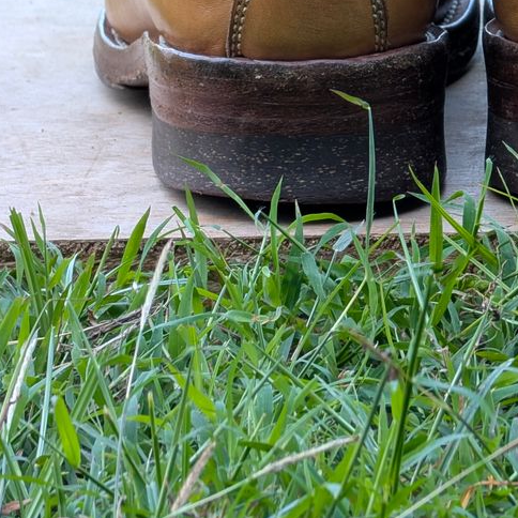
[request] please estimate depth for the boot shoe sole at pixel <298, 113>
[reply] Depth: 68.1 centimeters.
